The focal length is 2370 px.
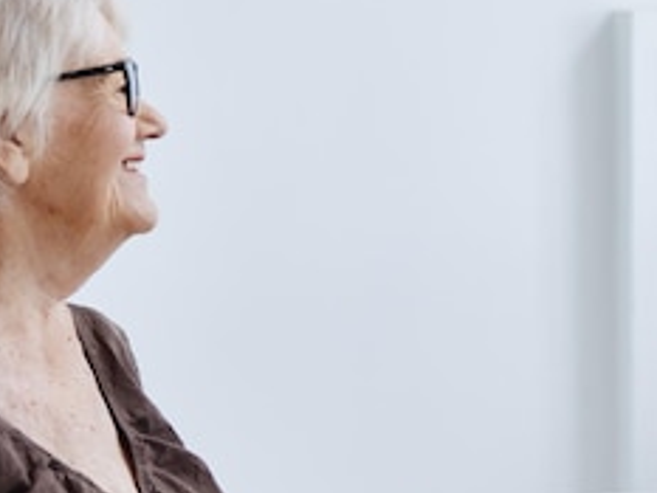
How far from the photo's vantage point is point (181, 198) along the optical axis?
143 inches

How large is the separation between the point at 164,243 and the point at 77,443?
1609 millimetres

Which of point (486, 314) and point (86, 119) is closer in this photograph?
point (86, 119)

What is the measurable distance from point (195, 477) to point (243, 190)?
1.52 metres

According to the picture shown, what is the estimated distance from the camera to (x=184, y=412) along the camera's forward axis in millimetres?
3672

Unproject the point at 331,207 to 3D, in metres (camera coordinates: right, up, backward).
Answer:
(0.00, 0.06, -3.68)

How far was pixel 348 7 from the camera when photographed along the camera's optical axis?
144 inches

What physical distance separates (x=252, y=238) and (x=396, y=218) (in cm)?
23

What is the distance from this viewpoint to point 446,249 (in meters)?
3.71

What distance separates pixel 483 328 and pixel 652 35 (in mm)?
530

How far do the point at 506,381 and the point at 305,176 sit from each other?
46 centimetres

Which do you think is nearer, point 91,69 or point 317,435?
point 91,69

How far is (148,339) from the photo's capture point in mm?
3655

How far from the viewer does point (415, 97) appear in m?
3.69

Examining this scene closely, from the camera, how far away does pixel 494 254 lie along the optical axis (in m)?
3.73

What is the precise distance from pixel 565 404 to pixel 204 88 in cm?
76

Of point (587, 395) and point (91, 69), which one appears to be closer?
point (91, 69)

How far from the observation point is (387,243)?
3.70 meters

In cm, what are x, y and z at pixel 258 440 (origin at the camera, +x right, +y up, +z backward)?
(-11, -30, -369)

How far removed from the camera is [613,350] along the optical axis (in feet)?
12.4

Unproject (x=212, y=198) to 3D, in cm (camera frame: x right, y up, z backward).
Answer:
(-18, 7, -365)
